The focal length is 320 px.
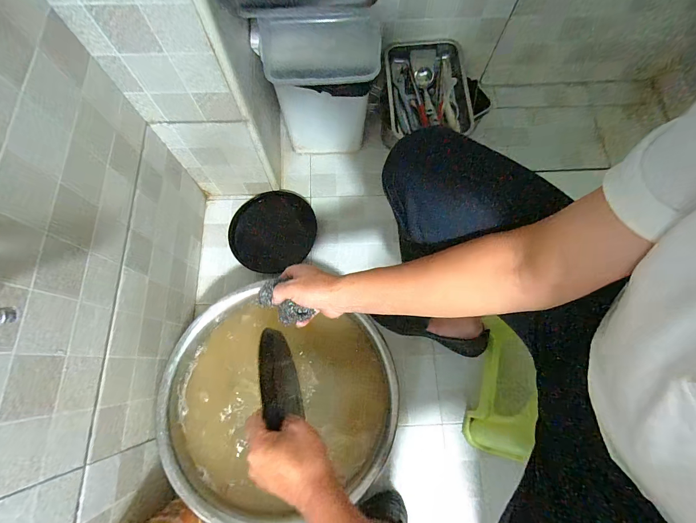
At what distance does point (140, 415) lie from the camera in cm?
60.1

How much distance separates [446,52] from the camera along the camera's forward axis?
0.904 meters

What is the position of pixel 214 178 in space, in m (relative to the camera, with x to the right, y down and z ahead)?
(-0.348, -0.217, 0.849)

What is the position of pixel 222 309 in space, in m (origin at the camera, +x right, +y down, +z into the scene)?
(-0.264, 0.101, 0.680)

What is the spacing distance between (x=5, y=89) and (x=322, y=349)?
1.969 feet

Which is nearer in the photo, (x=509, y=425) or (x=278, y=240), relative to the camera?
(x=509, y=425)

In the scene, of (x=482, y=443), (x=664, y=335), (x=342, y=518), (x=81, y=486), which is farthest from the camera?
(x=482, y=443)

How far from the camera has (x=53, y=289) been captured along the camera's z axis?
0.427 meters

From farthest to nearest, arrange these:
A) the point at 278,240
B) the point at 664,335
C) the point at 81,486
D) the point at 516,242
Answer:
the point at 278,240, the point at 81,486, the point at 516,242, the point at 664,335

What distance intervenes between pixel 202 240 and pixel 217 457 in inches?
21.38

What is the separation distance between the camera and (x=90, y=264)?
19.28 inches

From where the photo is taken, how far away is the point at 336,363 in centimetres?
68.3

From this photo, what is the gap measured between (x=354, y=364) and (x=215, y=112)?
57.8 cm

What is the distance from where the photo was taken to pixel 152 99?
59.3 cm

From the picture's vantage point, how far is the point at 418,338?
0.773 m

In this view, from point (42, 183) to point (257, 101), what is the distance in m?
0.532

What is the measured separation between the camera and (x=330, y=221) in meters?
0.926

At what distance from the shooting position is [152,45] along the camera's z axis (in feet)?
1.624

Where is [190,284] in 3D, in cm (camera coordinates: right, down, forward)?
(-38.5, 5.6, 79.2)

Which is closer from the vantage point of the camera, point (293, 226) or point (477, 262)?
point (477, 262)

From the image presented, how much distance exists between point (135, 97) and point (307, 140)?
0.460m

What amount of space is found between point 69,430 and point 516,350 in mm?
723
